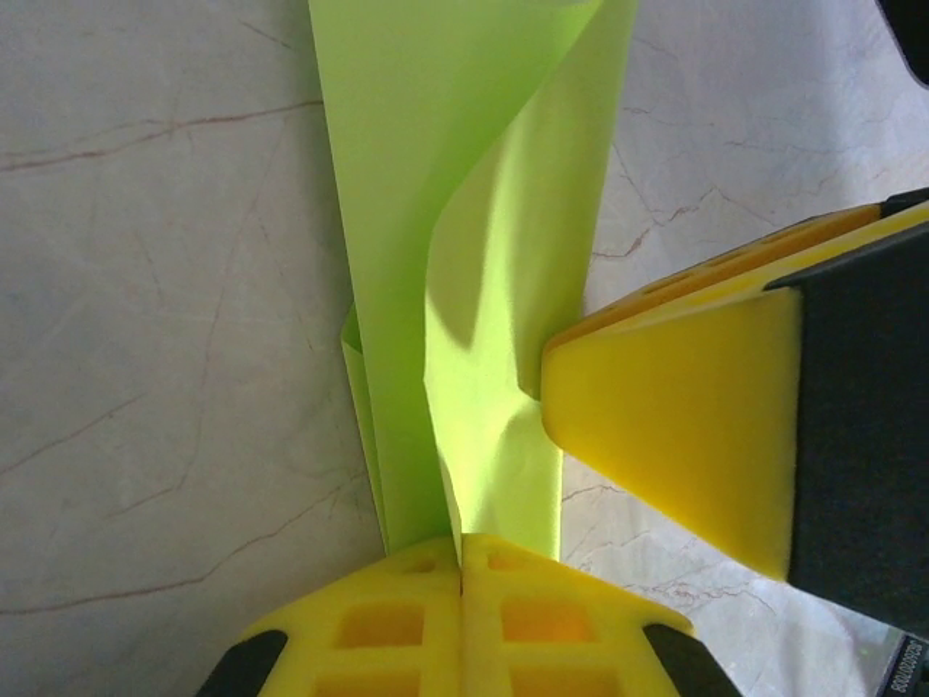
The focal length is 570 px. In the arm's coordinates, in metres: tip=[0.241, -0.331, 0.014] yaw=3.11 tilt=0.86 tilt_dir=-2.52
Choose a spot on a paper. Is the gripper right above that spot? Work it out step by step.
Paper: at (472, 109)
Going straight down, the gripper lands at: (444, 559)
Offset right in the image ≈ 0.002 m
Offset up in the image ≈ 0.075 m
Image right, in the arm's axes = (cos(yaw), sin(yaw)) = (cos(3.11), sin(3.11)) = (-1.000, 0.032)
Image up, in the arm's axes = (-sin(yaw), cos(yaw)) = (-0.032, -1.000)
Move = offset right · image right + offset up · image up = 0.002 · (-1.000, 0.032) + 0.075 · (-0.032, -1.000) = (-0.004, -0.075) m
New position = tip + move = (0.241, -0.331) + (-0.004, -0.075) = (0.237, -0.406) m
Distance to move = √((-0.004)² + (-0.075)²) = 0.075 m
Lined up (within 0.02 m)? 0.075 ≥ 0.02, so no
